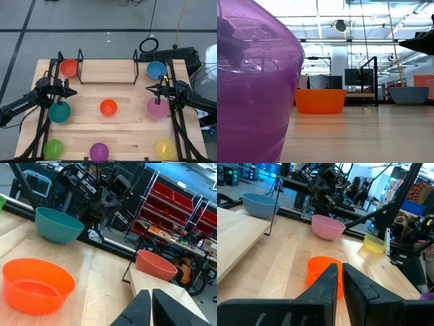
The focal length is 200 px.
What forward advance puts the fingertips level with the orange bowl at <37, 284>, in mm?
248 mm.
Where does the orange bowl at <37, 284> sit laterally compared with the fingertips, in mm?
190 mm to the left.
